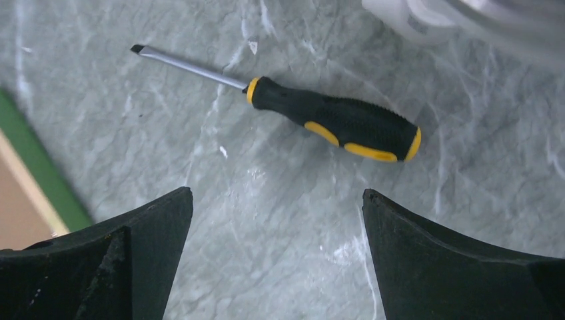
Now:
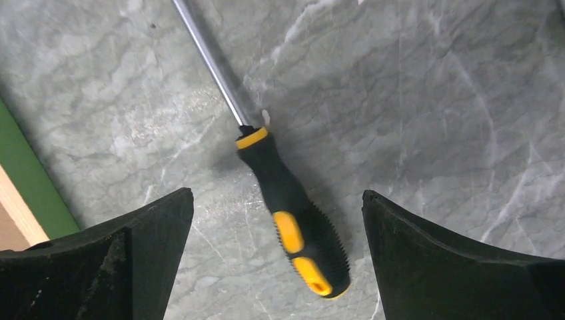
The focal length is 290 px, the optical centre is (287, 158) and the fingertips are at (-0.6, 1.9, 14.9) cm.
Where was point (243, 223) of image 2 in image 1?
[235, 241]
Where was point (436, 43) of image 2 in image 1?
[315, 58]
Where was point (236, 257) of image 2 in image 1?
[238, 274]
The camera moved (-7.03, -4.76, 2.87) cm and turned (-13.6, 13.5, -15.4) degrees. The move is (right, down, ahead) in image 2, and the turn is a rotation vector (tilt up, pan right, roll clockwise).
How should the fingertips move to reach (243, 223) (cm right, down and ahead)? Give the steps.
Match in image 1: (235, 241)
Lens distortion: small
With the camera's turn undone = (235, 241) rotated by (13.6, -13.5, 15.4) degrees = (151, 147)
Disparity in x = 151 − 243 = -92 px
Pixels from centre = 151 − 287 = -136 px
Depth = (focal length × move right − pixels from centre × move ahead) ÷ disparity = (290 × (-7.03) − (-136) × 2.87) ÷ (-92) = (-2038.7 − (-390.32)) ÷ (-92) = -1648.38 ÷ (-92) = 17.9 cm
Right of the camera = (x − centre x) × depth ÷ focal length = (243 − 287) × 17.9 ÷ 290 = -2.7 cm
Down from the camera = (y − centre y) × depth ÷ focal length = (223 − 158) × 17.9 ÷ 290 = 4.0 cm
Offset = (right, down, depth) − fingertips = (-2.7, 4.0, 17.9) − (-0.6, 1.9, 14.9) = (-2.1, 2.1, 3.0) cm
Between the fingers? no
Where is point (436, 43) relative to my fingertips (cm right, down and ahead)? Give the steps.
Match in image 1: (315, 58)
Lens distortion: small
With the camera's turn undone = (315, 58) rotated by (13.6, -13.5, 15.4) degrees = (285, -23)
Disparity in x = 285 − 436 = -151 px
Pixels from centre = 285 − 287 = -2 px
Depth = (focal length × move right − pixels from centre × move ahead) ÷ disparity = (290 × (-7.03) − (-2) × 2.87) ÷ (-151) = (-2038.7 − (-5.74)) ÷ (-151) = -2032.96 ÷ (-151) = 13.5 cm
Right of the camera = (x − centre x) × depth ÷ focal length = (436 − 287) × 13.5 ÷ 290 = 6.9 cm
Down from the camera = (y − centre y) × depth ÷ focal length = (43 − 158) × 13.5 ÷ 290 = -5.4 cm
Offset = (right, down, depth) − fingertips = (6.9, -5.4, 13.5) − (-0.6, 1.9, 14.9) = (7.5, -7.3, -1.4) cm
Between the fingers? no
